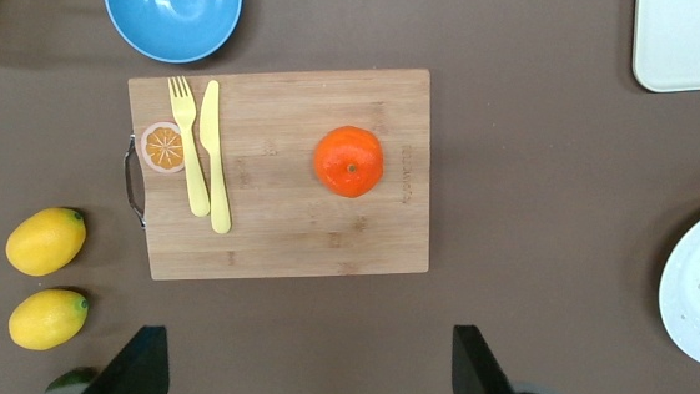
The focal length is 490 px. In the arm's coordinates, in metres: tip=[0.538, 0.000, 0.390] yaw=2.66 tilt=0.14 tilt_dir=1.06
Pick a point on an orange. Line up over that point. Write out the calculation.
Orange: at (347, 157)
Going straight down, the gripper lands at: (333, 137)
Error right in the picture ≈ 0.015 m
Error up in the picture ≈ -0.017 m
Picture right, in the arm's axes = (cos(yaw), sin(yaw)) = (cos(2.66), sin(2.66)) = (-0.886, 0.463)
Picture up, in the arm's axes = (-sin(yaw), cos(yaw)) = (-0.463, -0.886)
Move = error right × picture right + error up × picture up = 0.015 × (-0.886, 0.463) + (-0.017) × (-0.463, -0.886) = (-0.005, 0.022) m
Goal = tip + move = (0.538, 0.000) + (-0.005, 0.022) = (0.533, 0.022) m
Length of the move = √((-0.005)² + 0.022²) = 0.023 m
Lined up before the move (within 0.02 m)? 0.023 ≥ 0.02, so no
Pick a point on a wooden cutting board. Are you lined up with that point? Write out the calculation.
Wooden cutting board: at (295, 230)
Going straight down, the gripper lands at: (333, 137)
Error right in the picture ≈ -0.048 m
Error up in the picture ≈ -0.116 m
Picture right, in the arm's axes = (cos(yaw), sin(yaw)) = (cos(2.66), sin(2.66)) = (-0.886, 0.463)
Picture up, in the arm's axes = (-sin(yaw), cos(yaw)) = (-0.463, -0.886)
Move = error right × picture right + error up × picture up = -0.048 × (-0.886, 0.463) + (-0.116) × (-0.463, -0.886) = (0.096, 0.081) m
Goal = tip + move = (0.538, 0.000) + (0.096, 0.081) = (0.634, 0.081) m
Length of the move = √(0.096² + 0.081²) = 0.126 m
Lined up (within 0.02 m)? 0.126 ≥ 0.02, so no
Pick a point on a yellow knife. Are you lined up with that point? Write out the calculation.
Yellow knife: at (209, 114)
Going straight down, the gripper lands at: (333, 137)
Error right in the picture ≈ -0.135 m
Error up in the picture ≈ 0.022 m
Picture right, in the arm's axes = (cos(yaw), sin(yaw)) = (cos(2.66), sin(2.66)) = (-0.886, 0.463)
Picture up, in the arm's axes = (-sin(yaw), cos(yaw)) = (-0.463, -0.886)
Move = error right × picture right + error up × picture up = -0.135 × (-0.886, 0.463) + 0.022 × (-0.463, -0.886) = (0.109, -0.082) m
Goal = tip + move = (0.538, 0.000) + (0.109, -0.082) = (0.647, -0.082) m
Length of the move = √(0.109² + (-0.082)²) = 0.136 m
Lined up (within 0.02 m)? 0.136 ≥ 0.02, so no
